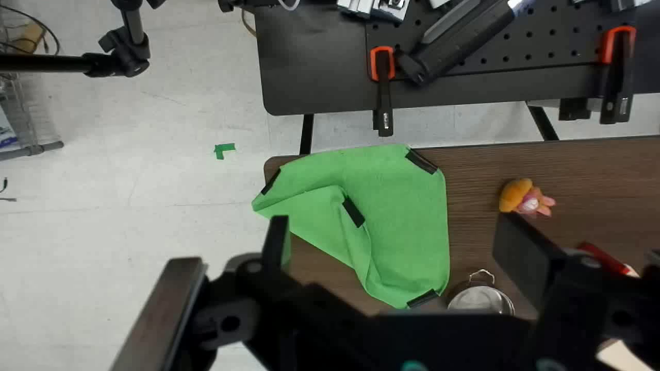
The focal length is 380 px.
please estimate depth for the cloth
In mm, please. about 569 millimeters
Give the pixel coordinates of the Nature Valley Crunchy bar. The camera can't see the Nature Valley Crunchy bar from here.
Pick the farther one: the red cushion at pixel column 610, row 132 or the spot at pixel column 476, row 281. I can't answer that: there isn't a red cushion in the photo.
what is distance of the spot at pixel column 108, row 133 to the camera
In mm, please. about 1371 millimeters
